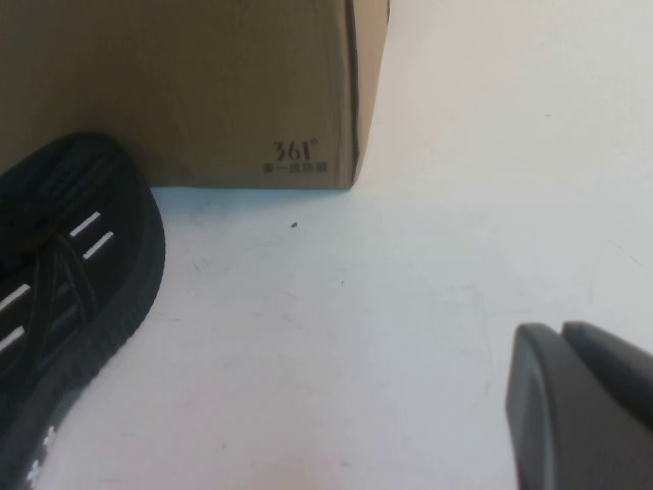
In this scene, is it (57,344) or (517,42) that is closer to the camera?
(57,344)

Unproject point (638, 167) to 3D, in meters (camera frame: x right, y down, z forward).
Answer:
(0.181, -0.047, 0.350)

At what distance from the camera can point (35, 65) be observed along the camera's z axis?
32.5 cm

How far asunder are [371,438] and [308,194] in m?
0.161

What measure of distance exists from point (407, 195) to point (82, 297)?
18.1 cm

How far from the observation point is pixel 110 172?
33.1cm

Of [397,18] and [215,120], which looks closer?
[215,120]

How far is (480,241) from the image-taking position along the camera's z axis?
1.042 ft

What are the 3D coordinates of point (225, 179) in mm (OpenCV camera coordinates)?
(-54, -43, 361)

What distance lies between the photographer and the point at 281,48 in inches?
11.30

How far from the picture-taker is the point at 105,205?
12.42 inches

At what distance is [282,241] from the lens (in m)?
0.331

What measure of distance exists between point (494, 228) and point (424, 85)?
15.8 centimetres

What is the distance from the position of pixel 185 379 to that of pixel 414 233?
0.140 m

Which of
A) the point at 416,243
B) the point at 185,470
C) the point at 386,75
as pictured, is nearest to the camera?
the point at 185,470

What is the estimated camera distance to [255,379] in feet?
0.876

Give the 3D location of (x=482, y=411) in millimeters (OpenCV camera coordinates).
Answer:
(66, 64, 246)

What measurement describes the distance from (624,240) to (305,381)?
6.93 inches

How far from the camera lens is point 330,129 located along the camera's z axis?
0.322 m

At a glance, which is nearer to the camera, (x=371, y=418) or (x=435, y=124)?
(x=371, y=418)

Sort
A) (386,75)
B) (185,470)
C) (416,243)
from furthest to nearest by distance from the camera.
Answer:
(386,75)
(416,243)
(185,470)

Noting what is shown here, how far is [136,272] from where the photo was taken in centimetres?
29.1

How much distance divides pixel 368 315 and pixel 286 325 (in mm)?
39
